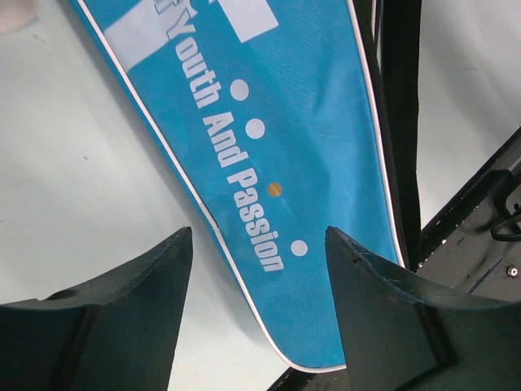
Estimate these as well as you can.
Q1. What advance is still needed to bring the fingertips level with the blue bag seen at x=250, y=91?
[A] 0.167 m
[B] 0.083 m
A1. [B] 0.083 m

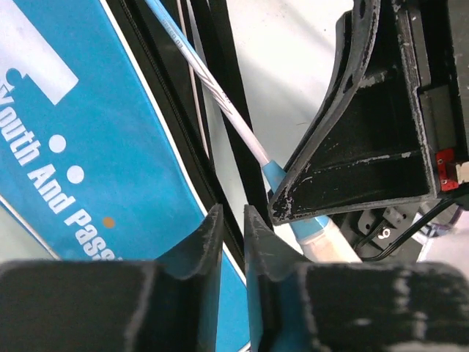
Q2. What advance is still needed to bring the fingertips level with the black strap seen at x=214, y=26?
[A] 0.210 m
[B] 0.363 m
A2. [A] 0.210 m

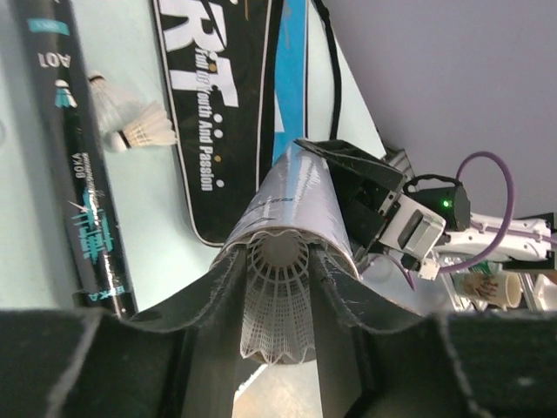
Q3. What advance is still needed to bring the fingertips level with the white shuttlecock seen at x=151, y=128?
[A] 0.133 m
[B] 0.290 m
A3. [B] 0.290 m

